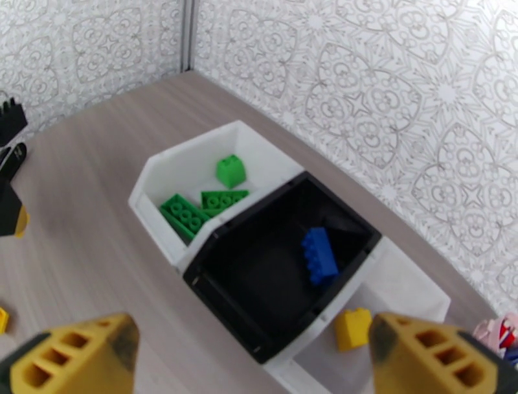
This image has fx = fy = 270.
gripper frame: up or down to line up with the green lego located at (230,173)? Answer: down
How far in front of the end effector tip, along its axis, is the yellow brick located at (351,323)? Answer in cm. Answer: 10.4 cm
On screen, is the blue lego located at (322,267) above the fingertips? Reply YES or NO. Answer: YES
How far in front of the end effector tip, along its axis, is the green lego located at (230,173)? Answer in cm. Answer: 29.3 cm
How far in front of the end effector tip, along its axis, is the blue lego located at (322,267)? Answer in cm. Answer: 16.7 cm
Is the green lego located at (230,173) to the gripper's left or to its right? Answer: left
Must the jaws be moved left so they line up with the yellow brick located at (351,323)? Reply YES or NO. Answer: NO
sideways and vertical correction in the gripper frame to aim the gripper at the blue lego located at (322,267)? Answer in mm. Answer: 72 mm to the right, then 116 mm down
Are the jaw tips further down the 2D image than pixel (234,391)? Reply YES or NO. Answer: NO
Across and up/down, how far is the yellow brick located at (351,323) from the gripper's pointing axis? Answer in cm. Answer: 9.8 cm to the right, then 14.4 cm down
